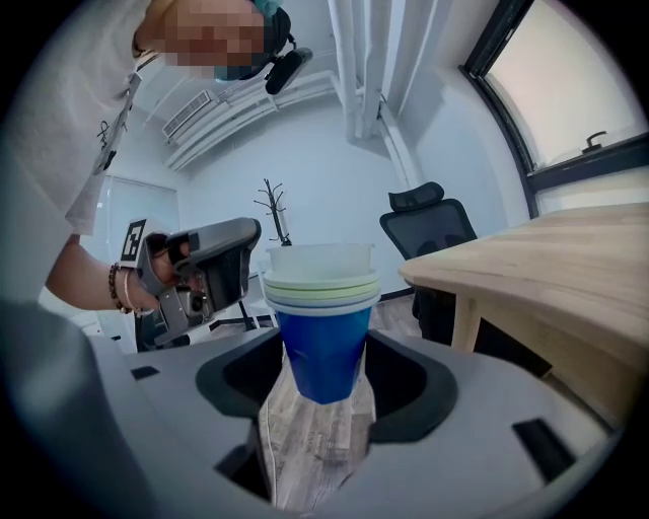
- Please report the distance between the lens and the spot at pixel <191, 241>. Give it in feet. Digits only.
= 0.4
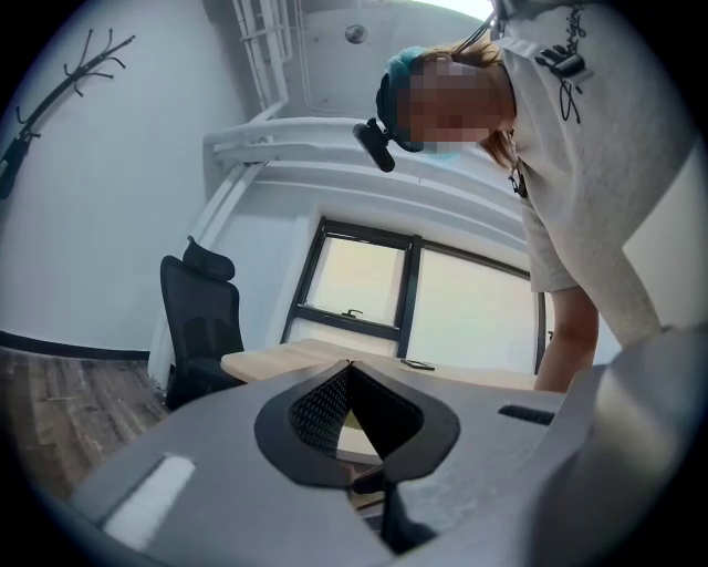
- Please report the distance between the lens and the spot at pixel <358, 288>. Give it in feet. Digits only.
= 4.7
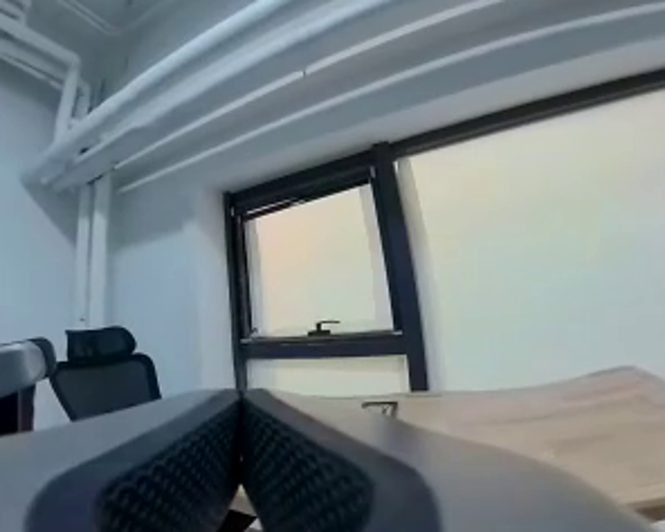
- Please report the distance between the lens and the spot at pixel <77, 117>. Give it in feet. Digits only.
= 5.3
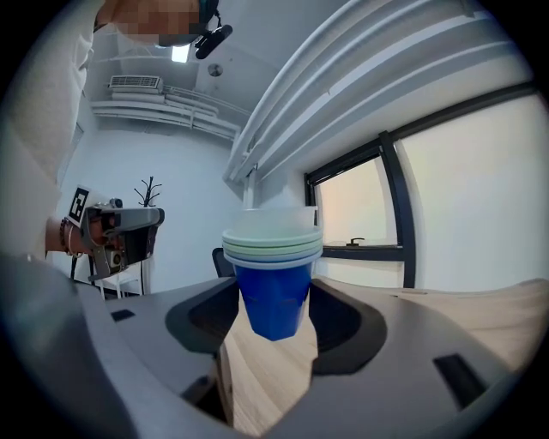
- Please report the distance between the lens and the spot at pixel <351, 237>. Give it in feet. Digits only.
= 3.4
